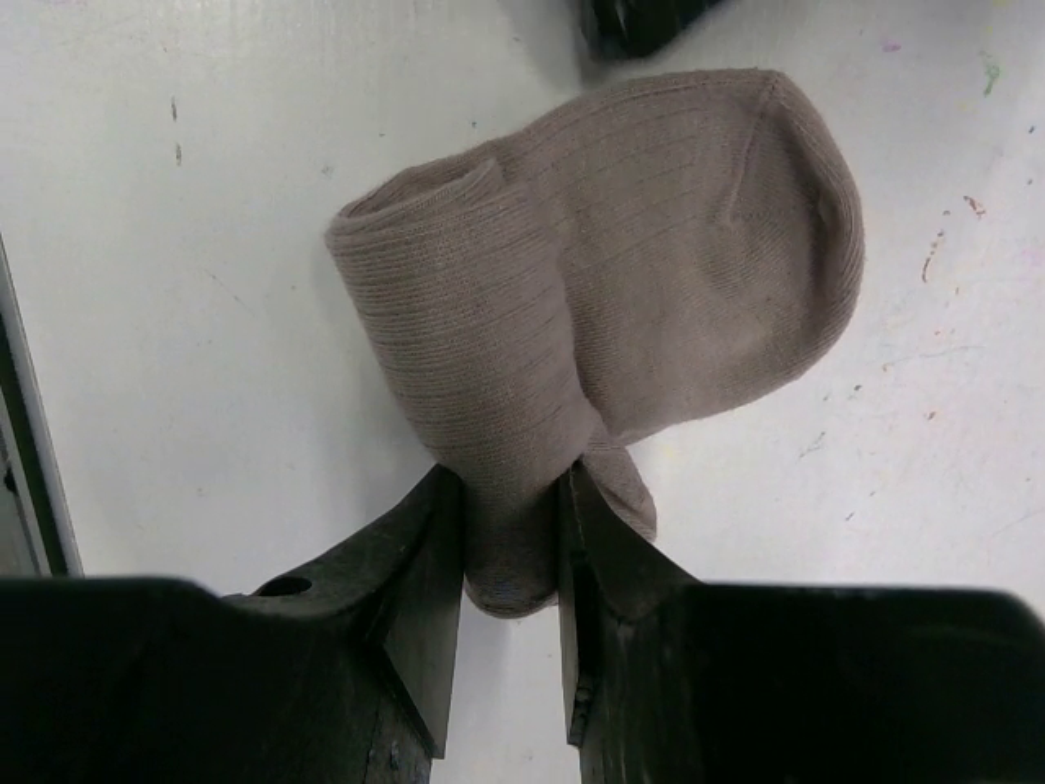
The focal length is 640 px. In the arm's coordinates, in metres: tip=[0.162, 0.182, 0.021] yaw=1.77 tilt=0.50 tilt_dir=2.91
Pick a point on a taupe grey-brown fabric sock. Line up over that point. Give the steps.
Taupe grey-brown fabric sock: at (590, 281)
Going straight down, the gripper lands at: (512, 468)
Offset right in the picture ~ 0.019 m
Offset up in the picture ~ 0.043 m
Picture right, in the arm's axes = (cos(yaw), sin(yaw)) = (cos(1.77), sin(1.77)) = (-0.198, 0.980)
Picture up, in the arm's axes = (-sin(yaw), cos(yaw)) = (-0.980, -0.198)
Move = offset right * picture right + offset up * picture up = 0.019 * (-0.198, 0.980) + 0.043 * (-0.980, -0.198) = (-0.046, 0.010) m
Target = tip + move = (0.162, 0.182) + (-0.046, 0.010) = (0.116, 0.192) m
Distance to move = sqrt((-0.046)**2 + 0.010**2) = 0.047 m
Lined up before moving (within 0.02 m)? 0.047 >= 0.02, so no
